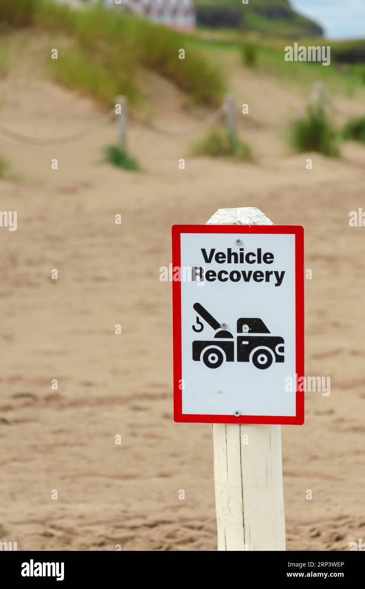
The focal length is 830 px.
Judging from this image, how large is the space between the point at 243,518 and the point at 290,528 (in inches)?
49.6

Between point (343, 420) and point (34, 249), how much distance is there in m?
4.52

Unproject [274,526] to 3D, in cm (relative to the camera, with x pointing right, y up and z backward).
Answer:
(24, -59, -213)

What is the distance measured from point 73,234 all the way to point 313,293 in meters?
2.98

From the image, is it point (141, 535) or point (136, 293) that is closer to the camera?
point (141, 535)

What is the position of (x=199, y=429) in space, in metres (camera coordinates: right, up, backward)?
(0.09, -0.70, -4.32)

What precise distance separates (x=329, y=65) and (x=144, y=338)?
22992 millimetres

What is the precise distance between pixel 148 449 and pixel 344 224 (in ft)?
18.5

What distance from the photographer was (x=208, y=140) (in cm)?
1338

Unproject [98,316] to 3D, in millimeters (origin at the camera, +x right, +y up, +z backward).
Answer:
(-628, -164, -6242)

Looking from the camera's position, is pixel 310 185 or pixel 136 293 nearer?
pixel 136 293

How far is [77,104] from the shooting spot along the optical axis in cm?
1536

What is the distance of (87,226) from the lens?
9.02 m

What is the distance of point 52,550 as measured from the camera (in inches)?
122

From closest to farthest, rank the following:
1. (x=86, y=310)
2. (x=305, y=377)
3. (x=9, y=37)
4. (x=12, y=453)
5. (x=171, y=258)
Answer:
(x=12, y=453) < (x=305, y=377) < (x=86, y=310) < (x=171, y=258) < (x=9, y=37)

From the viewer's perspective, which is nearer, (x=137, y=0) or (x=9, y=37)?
(x=9, y=37)

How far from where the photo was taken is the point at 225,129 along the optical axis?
1600cm

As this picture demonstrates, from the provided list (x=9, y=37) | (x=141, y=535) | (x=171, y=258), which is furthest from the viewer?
(x=9, y=37)

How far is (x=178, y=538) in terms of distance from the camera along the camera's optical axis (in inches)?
126

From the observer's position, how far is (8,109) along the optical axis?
14.4 metres

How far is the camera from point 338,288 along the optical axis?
6898 millimetres

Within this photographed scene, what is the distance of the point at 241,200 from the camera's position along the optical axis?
1046 centimetres

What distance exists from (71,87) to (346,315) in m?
11.2
